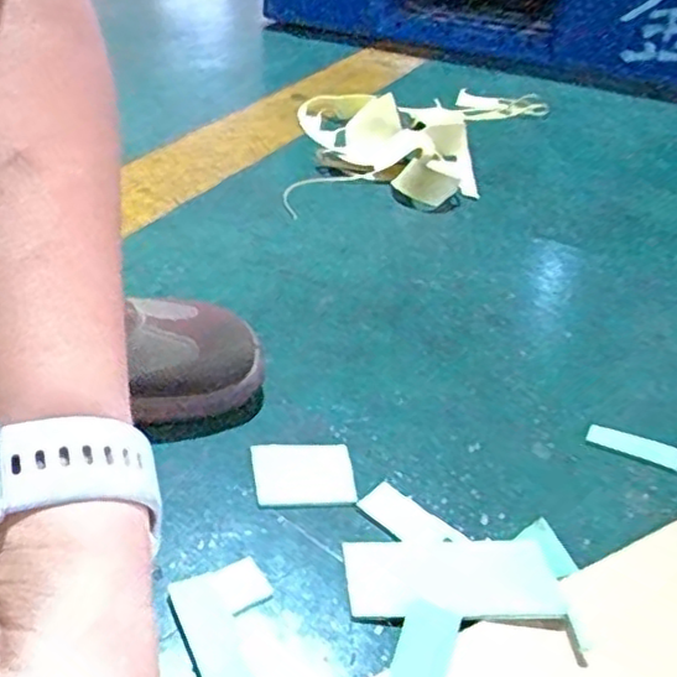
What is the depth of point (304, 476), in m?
0.40
